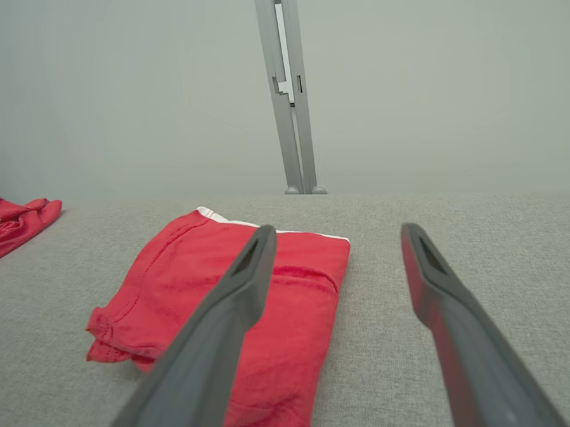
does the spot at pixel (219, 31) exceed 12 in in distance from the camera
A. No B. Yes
B. Yes
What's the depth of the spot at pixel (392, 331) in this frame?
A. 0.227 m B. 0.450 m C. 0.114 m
A. 0.227 m
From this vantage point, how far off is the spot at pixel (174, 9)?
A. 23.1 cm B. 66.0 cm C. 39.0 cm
B. 66.0 cm
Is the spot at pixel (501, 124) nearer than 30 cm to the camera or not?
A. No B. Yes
A. No
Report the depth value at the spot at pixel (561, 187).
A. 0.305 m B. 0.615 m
B. 0.615 m
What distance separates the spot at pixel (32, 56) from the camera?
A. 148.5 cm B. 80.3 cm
B. 80.3 cm
